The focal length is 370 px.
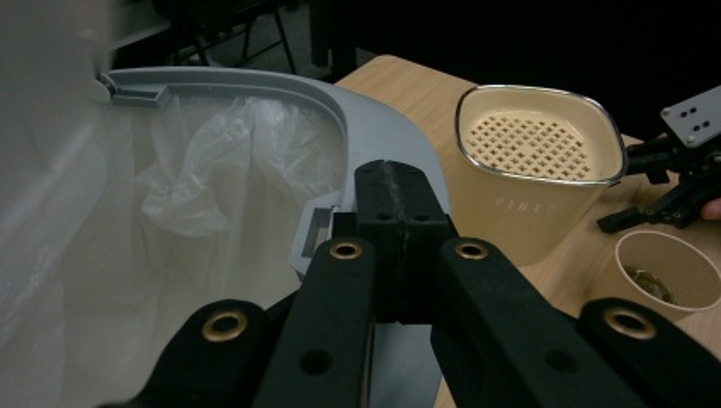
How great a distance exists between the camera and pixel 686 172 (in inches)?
14.57

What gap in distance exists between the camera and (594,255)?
0.40 metres

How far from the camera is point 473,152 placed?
0.36m

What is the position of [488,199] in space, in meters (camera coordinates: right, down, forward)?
(0.115, -0.004, 0.332)

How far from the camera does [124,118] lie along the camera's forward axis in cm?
18.7

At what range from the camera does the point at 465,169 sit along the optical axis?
13.27 inches

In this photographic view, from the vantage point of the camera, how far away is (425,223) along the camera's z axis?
0.09 metres

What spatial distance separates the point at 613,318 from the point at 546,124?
368 millimetres

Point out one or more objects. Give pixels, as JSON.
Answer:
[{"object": "clear plastic liner", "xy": [211, 162]}]

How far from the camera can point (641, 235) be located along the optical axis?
1.056 ft

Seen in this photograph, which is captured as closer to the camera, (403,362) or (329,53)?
(403,362)

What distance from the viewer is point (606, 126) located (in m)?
0.34

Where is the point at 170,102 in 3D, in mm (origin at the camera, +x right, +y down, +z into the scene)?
(-98, -52, 189)

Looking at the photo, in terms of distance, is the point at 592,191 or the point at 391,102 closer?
the point at 592,191

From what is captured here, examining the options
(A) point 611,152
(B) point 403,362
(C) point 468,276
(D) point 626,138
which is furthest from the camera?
(D) point 626,138

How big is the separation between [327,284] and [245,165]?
139 mm

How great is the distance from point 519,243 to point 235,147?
0.29m

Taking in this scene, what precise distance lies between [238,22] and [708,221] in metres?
1.75
